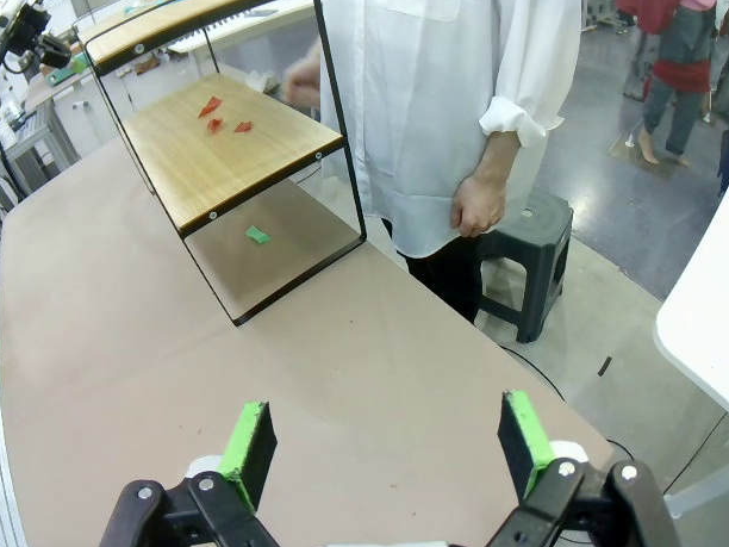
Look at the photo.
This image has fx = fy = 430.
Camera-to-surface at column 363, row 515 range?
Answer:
34.6 centimeters
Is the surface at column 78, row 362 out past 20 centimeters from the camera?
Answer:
Yes
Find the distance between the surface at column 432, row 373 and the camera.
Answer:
43.3 centimeters
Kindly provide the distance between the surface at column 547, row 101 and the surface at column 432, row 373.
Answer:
40.7 centimeters
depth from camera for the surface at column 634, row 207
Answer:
165.5 centimeters
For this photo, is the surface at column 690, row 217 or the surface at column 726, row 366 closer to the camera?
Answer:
The surface at column 726, row 366
